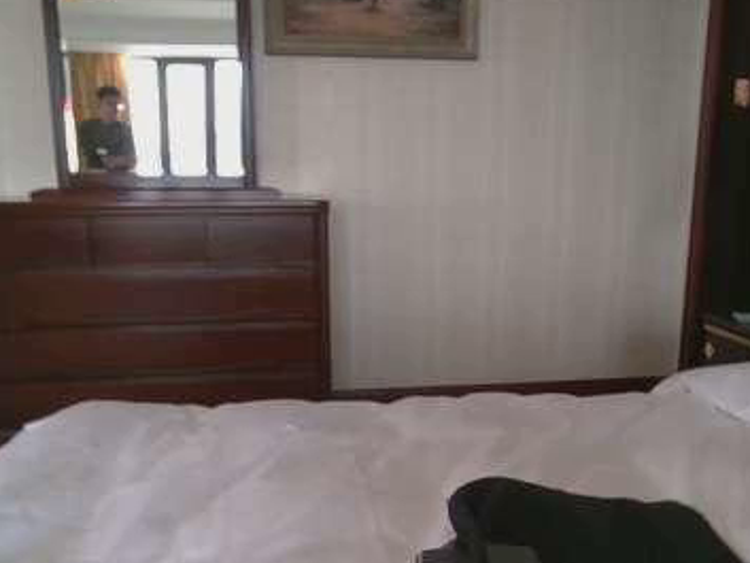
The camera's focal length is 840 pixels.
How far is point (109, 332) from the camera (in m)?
2.729
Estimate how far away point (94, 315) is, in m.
2.709
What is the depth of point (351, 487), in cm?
102.8
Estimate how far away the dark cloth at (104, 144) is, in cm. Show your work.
Actual span ≈ 18.3 cm
Edge pixels: (79, 144), (132, 144)
Span in the image = 132 − 79 = 53 px
Distance = focal length × actual span ÷ span in the image = 840 × 18.3 ÷ 53 = 290.0 cm
